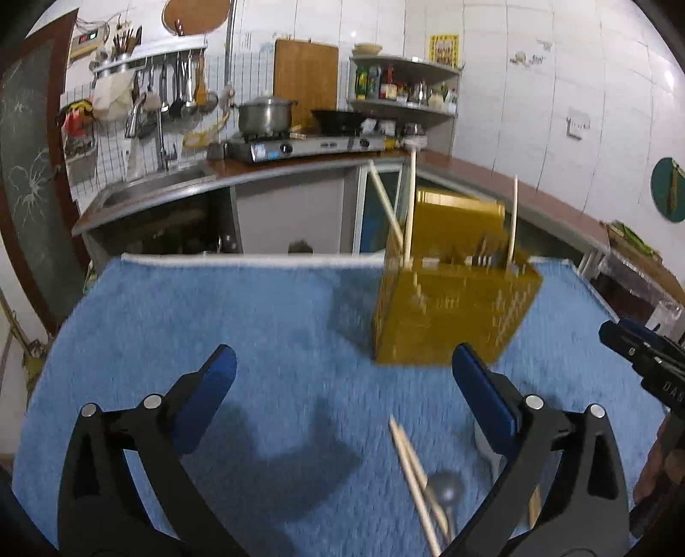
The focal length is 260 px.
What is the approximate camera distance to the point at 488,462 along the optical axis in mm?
172

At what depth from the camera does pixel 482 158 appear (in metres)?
1.434

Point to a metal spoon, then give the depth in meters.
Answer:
(445, 490), 0.155 meters

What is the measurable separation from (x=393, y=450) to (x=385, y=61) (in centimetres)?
185.2

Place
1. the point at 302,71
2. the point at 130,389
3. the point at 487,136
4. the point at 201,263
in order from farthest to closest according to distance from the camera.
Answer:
the point at 487,136 → the point at 302,71 → the point at 201,263 → the point at 130,389

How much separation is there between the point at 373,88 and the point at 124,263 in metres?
1.692

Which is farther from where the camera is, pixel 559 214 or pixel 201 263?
pixel 559 214

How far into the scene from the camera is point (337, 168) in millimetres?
1153

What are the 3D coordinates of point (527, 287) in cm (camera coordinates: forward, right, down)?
(20.2, 17.1, 1.3)

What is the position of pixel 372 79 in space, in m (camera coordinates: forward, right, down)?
(1.383, 0.195, -1.263)

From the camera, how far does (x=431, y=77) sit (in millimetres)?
1378

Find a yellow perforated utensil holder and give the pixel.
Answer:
(449, 309)

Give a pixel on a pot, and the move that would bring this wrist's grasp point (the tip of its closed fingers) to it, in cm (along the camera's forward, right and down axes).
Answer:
(266, 113), offset (79.4, -31.6, -69.7)

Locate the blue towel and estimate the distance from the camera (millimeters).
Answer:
(257, 325), 302 millimeters

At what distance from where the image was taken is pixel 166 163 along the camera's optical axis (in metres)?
0.962

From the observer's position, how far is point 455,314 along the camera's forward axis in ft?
0.723

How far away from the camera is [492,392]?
2.86 inches

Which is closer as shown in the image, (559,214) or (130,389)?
(130,389)

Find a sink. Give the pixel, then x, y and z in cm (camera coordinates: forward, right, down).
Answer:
(145, 188), at (77.1, -75.4, -32.5)

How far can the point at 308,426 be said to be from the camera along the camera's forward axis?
0.208 meters

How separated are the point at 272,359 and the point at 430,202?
0.227 m

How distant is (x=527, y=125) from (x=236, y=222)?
164.9cm
